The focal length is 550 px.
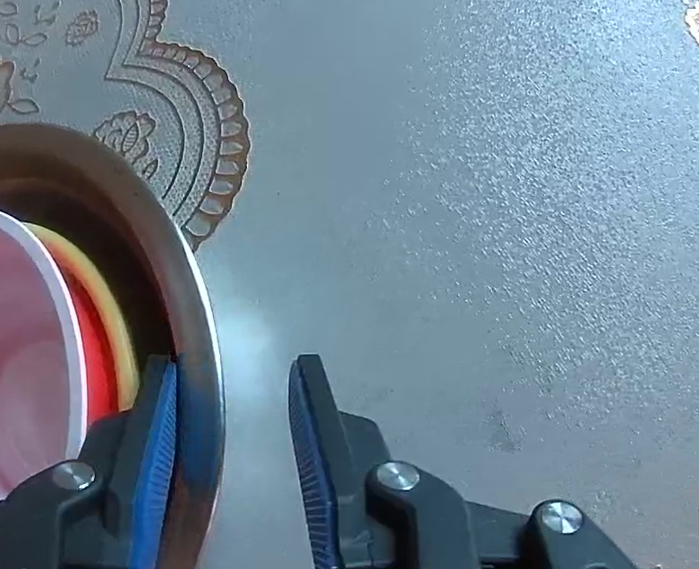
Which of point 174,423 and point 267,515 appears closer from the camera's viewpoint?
point 174,423

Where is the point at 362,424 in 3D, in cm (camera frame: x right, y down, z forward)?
(0.3, 2.5, 9.8)

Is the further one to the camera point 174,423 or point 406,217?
point 406,217

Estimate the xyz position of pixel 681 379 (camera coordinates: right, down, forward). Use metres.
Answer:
(0.100, 0.030, 0.140)

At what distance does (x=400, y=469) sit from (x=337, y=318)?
0.079 metres

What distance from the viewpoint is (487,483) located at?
144mm

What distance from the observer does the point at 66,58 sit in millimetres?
212

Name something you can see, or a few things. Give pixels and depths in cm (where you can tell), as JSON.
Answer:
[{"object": "yellow bowl", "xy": [116, 316], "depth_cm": 11.5}, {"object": "wide metal basin", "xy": [197, 280], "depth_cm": 11.2}, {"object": "lace-patterned tabletop", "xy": [515, 92]}, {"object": "red bowl", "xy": [91, 361], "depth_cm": 10.6}]

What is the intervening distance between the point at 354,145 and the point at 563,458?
4.55 inches

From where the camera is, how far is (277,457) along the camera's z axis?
0.155 meters

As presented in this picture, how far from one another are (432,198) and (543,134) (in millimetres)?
43

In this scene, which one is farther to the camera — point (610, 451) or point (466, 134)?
point (466, 134)

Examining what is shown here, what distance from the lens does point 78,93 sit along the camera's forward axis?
0.204 meters

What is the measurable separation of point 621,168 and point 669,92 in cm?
3.8

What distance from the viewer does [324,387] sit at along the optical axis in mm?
106

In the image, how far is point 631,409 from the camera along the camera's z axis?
0.141 m

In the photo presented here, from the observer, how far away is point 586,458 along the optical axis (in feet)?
0.462

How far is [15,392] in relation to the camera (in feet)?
0.528
